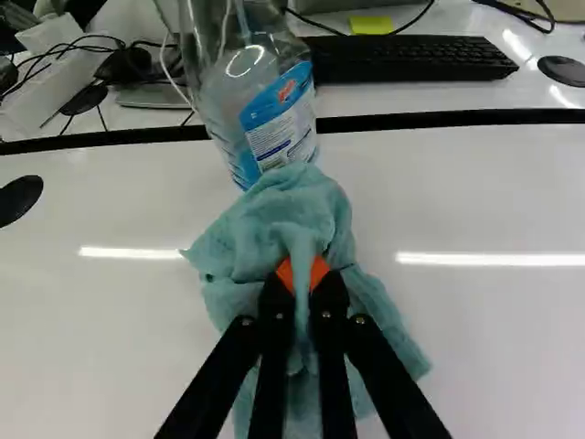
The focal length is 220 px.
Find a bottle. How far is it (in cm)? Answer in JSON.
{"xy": [249, 69], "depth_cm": 16.0}
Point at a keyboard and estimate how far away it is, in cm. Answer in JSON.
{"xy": [360, 58], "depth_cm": 32.4}
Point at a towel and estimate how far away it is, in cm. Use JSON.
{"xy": [293, 214], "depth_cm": 15.3}
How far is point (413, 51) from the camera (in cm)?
32.9
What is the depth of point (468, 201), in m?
0.236
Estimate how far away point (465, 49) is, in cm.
32.5
